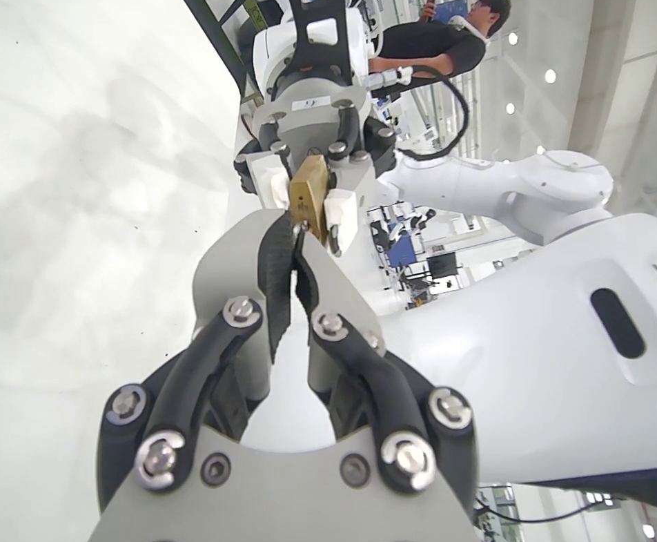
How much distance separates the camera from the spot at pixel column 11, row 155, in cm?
I'd estimate 19.6 cm.

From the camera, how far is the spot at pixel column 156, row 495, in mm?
About 55 mm.

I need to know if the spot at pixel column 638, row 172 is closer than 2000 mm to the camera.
no

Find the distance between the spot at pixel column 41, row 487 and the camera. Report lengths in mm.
183 mm or so.

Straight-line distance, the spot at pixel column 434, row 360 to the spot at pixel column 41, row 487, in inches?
Somewhere around 14.6 in.

